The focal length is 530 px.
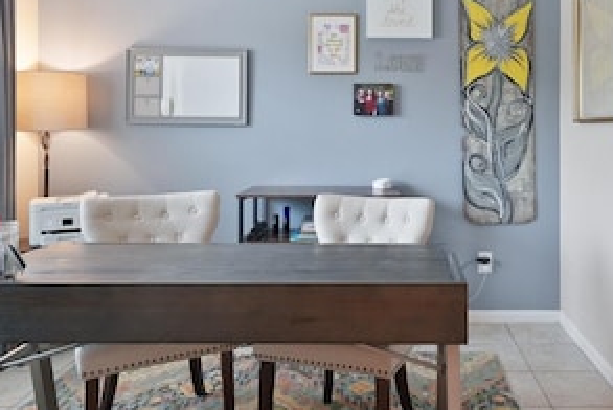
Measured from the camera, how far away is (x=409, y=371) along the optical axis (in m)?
2.75

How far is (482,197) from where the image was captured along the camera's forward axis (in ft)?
10.6

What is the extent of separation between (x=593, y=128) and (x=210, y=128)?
2.30 meters

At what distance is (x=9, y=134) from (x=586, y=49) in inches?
124

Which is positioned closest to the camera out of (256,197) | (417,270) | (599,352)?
(417,270)

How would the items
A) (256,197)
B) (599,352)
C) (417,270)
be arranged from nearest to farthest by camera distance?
1. (417,270)
2. (599,352)
3. (256,197)

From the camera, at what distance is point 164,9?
345cm

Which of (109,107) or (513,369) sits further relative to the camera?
(109,107)

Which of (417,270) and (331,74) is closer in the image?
(417,270)

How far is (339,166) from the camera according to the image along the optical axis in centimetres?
342

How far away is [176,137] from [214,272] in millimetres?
1999

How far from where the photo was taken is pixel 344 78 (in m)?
3.32

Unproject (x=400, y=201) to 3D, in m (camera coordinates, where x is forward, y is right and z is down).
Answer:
(2.39, 0.44, -0.02)

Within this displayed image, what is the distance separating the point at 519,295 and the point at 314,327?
2213mm

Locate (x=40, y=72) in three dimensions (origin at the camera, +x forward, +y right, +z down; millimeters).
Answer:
(3470, -1550, -834)

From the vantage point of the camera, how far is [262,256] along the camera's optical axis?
195cm

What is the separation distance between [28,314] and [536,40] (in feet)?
9.42

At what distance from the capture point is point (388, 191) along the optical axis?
3214 millimetres

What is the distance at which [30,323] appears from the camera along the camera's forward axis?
1.67 meters

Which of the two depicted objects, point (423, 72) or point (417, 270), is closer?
point (417, 270)

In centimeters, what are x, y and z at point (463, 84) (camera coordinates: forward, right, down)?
(317, 100, -76)

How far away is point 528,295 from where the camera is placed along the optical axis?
3.30 metres

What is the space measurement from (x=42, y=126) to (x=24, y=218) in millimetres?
646
